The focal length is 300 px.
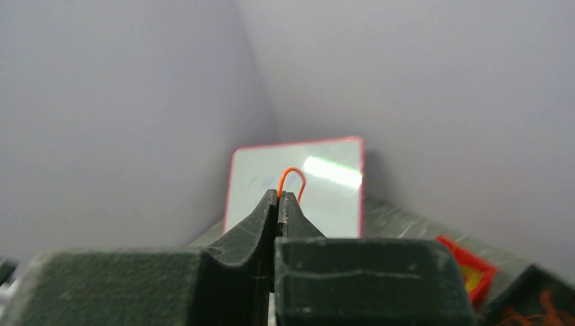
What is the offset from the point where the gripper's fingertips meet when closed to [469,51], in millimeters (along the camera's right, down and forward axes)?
(306, -206, 346)

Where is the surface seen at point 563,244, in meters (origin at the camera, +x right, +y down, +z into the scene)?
(0.522, 0.160, 0.562)

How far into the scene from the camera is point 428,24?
20.36 inches

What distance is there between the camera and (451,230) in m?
0.730

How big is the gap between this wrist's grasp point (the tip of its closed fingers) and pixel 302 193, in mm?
627

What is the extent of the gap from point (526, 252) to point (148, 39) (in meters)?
0.986

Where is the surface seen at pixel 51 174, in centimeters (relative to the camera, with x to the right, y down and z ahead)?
(-53.5, 2.8, 64.4)

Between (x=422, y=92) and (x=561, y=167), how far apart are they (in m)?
0.266

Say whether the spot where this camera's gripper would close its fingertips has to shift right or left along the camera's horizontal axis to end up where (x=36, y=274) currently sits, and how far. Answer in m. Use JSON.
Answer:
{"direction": "left", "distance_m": 0.023}

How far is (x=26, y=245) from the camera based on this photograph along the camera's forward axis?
64.6 cm

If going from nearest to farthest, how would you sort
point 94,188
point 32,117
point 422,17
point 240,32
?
point 422,17, point 32,117, point 94,188, point 240,32

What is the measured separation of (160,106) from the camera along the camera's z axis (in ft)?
2.525

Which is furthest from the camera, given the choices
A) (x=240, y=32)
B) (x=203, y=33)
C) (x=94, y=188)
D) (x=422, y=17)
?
(x=240, y=32)

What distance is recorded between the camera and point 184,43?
2.531 feet

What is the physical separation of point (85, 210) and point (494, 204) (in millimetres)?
939

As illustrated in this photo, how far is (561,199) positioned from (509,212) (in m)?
0.097

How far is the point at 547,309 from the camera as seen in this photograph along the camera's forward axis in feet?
1.702

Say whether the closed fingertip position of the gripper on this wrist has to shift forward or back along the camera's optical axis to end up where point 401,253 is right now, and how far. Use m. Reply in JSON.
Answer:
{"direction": "back", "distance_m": 0.116}

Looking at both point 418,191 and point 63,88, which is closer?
point 63,88

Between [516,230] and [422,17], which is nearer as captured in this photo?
[422,17]

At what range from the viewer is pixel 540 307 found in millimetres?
524

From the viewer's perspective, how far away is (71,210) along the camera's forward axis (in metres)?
0.689

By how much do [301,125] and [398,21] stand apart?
0.474 m

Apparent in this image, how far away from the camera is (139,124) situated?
0.745m

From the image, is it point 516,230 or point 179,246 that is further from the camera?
point 179,246

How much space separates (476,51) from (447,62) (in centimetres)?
4.9

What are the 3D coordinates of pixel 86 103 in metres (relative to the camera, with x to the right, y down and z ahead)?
(-0.465, -0.131, 0.656)
